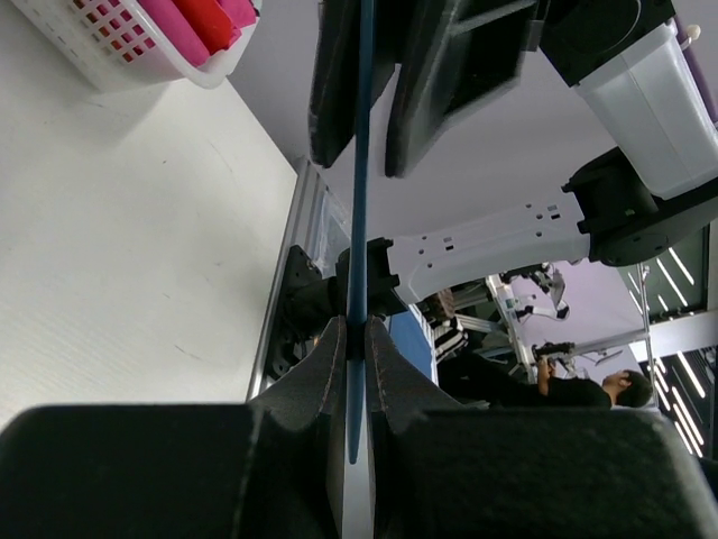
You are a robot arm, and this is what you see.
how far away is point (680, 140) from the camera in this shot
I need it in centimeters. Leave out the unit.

31.6

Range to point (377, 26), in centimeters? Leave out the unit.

12.0

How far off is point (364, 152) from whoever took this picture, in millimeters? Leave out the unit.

120

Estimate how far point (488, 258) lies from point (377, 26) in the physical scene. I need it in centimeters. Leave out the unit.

34.3

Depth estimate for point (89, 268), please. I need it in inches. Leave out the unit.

12.6

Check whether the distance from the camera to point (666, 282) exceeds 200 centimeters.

Yes

